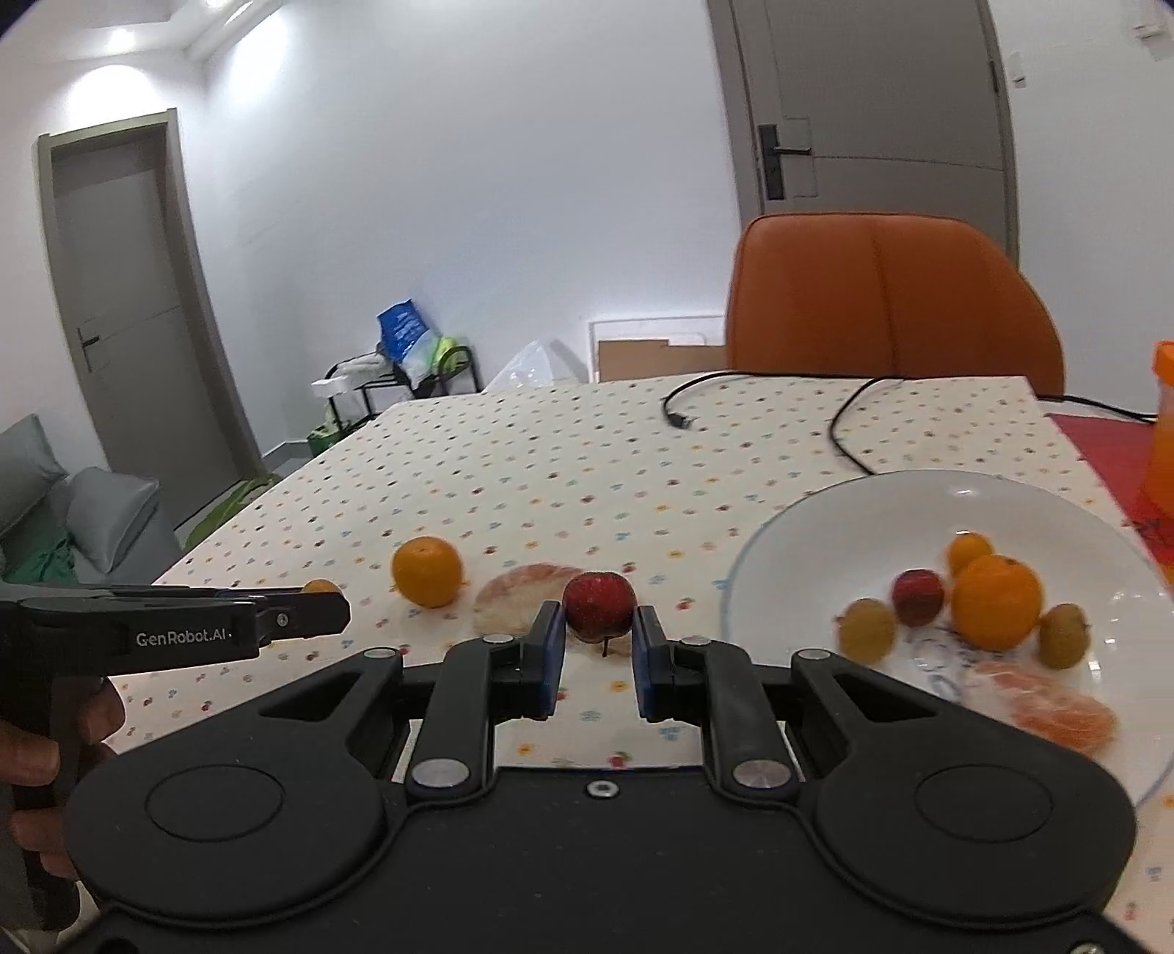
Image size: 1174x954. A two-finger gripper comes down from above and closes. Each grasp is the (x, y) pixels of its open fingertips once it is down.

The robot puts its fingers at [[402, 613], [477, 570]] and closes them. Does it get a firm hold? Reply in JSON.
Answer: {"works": true}

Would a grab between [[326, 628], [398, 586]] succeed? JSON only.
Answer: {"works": false, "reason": "finger_hits_object"}

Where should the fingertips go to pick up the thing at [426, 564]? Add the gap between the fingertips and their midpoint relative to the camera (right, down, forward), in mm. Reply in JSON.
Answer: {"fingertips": [[376, 627], [489, 550]], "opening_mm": 80, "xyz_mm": [-92, 56, 285]}

